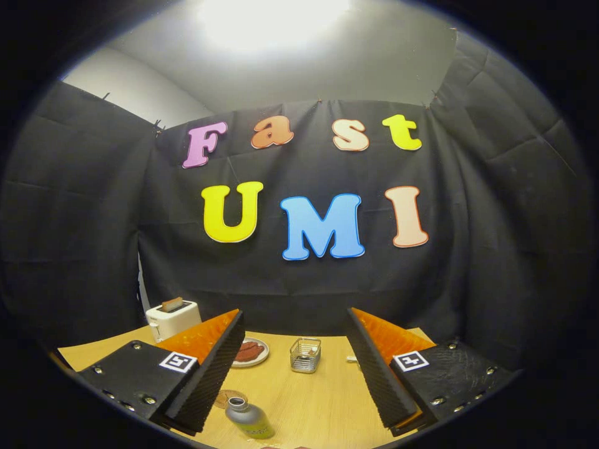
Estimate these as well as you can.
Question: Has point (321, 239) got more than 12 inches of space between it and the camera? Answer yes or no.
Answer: Yes.

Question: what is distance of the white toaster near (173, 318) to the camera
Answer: Approx. 19.4 inches.

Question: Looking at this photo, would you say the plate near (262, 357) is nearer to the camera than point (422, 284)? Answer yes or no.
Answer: Yes.

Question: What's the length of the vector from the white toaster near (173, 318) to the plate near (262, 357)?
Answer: Approx. 12.4 inches.

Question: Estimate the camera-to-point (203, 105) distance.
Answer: Approx. 85.6 inches.

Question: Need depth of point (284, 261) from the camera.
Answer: Approx. 31.1 inches.

